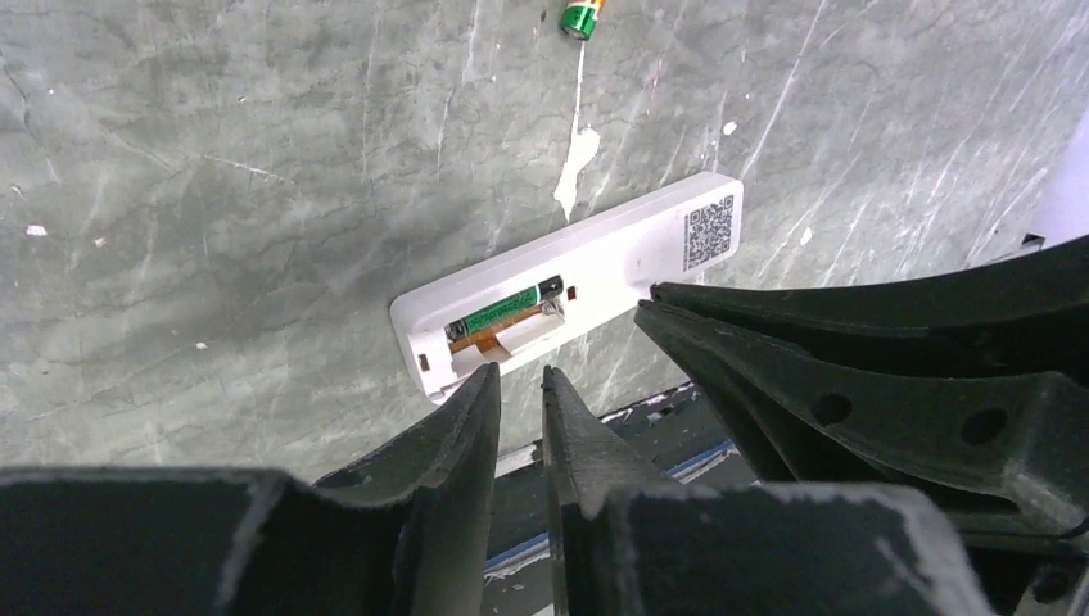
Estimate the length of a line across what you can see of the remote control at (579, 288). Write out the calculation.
Real size ≈ 4.0 cm
Edges: (554, 232), (597, 326)
Size in the image = sqrt((597 - 554)^2 + (326 - 232)^2) = 103 px
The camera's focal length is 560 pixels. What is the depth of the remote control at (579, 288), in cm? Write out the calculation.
Depth = focal length * real size / size in the image = 560 * 4.0 / 103 = 21.7 cm
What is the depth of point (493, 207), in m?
0.189
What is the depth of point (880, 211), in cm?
35.2
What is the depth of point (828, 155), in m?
0.293
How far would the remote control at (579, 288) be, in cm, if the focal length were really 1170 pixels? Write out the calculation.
Depth = focal length * real size / size in the image = 1170 * 4.0 / 103 = 45.4 cm
